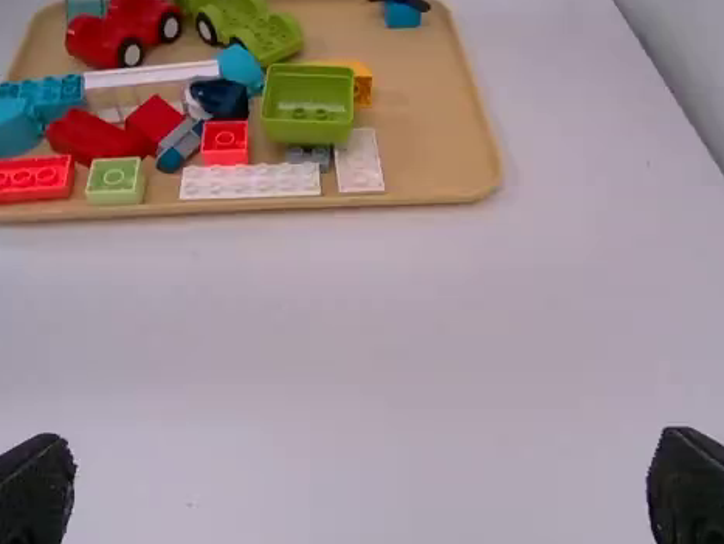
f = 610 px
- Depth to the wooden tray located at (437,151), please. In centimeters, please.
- From the lens, the wooden tray located at (437,151) is about 46 centimeters away.
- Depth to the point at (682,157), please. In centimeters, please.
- From the lens, the point at (682,157) is about 48 centimeters away.
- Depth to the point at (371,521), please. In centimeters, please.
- From the lens, the point at (371,521) is about 31 centimeters away.
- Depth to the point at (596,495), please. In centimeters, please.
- From the lens, the point at (596,495) is about 32 centimeters away.
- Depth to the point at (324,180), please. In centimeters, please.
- From the lens, the point at (324,180) is about 43 centimeters away.
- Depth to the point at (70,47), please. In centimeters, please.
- From the lens, the point at (70,47) is about 50 centimeters away.
